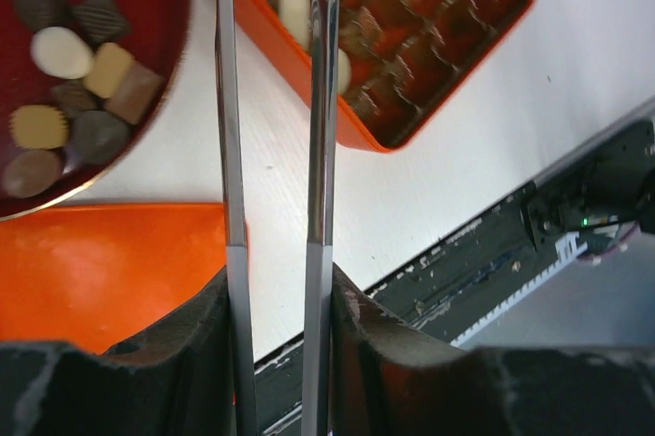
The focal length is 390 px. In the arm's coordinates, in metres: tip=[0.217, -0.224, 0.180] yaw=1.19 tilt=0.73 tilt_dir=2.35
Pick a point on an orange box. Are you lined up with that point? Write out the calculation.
Orange box: pixel (259, 23)
Going straight down, the gripper lands at: (209, 197)
Offset right in the picture ≈ 0.032 m
Offset up in the picture ≈ 0.119 m
Picture right, in the arm's axes = (cos(yaw), sin(yaw)) = (cos(1.19), sin(1.19)) = (0.372, 0.928)
Picture up, in the arm's axes = (-sin(yaw), cos(yaw)) = (-0.928, 0.372)
Move = offset right * picture right + offset up * picture up = 0.032 * (0.372, 0.928) + 0.119 * (-0.928, 0.372) = (-0.099, 0.074) m
Goal = tip + move = (0.217, -0.224) + (-0.099, 0.074) = (0.118, -0.150) m
Length of the move = sqrt((-0.099)^2 + 0.074^2) = 0.124 m
Lined up (within 0.02 m)? 0.124 >= 0.02, so no
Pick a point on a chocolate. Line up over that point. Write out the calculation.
Chocolate: pixel (35, 168)
Going straight down, the gripper lands at: (209, 197)
Offset right in the picture ≈ -0.111 m
Offset up in the picture ≈ 0.029 m
Picture right, in the arm's axes = (cos(yaw), sin(yaw)) = (cos(1.19), sin(1.19)) = (0.372, 0.928)
Picture up, in the arm's axes = (-sin(yaw), cos(yaw)) = (-0.928, 0.372)
Move = offset right * picture right + offset up * picture up = -0.111 * (0.372, 0.928) + 0.029 * (-0.928, 0.372) = (-0.068, -0.092) m
Goal = tip + move = (0.217, -0.224) + (-0.068, -0.092) = (0.149, -0.316) m
Length of the move = sqrt((-0.068)^2 + (-0.092)^2) = 0.114 m
Lined up already (within 0.02 m)? 0.114 >= 0.02, so no
